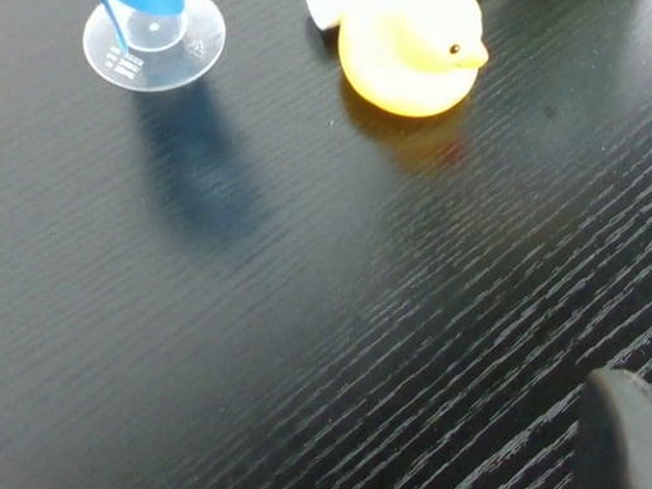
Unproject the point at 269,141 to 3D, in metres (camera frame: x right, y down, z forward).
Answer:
(-0.019, -0.035, 0.263)

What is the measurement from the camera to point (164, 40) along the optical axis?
0.901ft

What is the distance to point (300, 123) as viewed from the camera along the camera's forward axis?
0.27 meters

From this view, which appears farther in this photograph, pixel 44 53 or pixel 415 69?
pixel 44 53

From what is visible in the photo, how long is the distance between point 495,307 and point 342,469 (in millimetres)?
65

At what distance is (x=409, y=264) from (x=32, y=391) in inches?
4.46

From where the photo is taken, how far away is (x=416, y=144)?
0.861 ft

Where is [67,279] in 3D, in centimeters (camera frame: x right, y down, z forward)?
(-7.7, 1.0, 23.7)

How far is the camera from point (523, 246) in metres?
0.24

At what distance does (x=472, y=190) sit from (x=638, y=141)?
2.42 inches

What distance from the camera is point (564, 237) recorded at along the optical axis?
243mm

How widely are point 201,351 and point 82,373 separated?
0.108 feet

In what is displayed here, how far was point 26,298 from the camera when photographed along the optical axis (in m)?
0.23

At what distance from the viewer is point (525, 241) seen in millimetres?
242

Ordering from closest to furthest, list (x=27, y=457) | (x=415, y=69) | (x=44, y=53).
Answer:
(x=27, y=457) → (x=415, y=69) → (x=44, y=53)

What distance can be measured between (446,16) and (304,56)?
0.210ft

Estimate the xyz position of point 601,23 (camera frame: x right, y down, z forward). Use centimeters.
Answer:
(10.3, -8.3, 29.0)

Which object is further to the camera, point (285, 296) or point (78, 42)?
point (78, 42)

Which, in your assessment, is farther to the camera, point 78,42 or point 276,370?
point 78,42

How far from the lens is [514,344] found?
225mm

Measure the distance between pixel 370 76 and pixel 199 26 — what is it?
7.3 cm

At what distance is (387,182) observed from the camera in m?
0.25

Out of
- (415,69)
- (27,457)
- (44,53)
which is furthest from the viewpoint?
(44,53)
